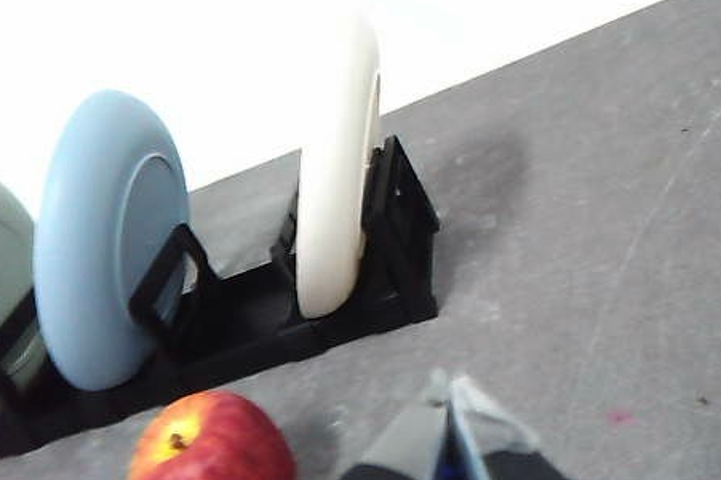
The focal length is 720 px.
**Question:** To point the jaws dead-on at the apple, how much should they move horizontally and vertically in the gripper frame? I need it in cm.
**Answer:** 10.6cm left, then 12.9cm down

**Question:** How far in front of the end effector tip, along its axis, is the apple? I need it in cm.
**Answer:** 15.2cm

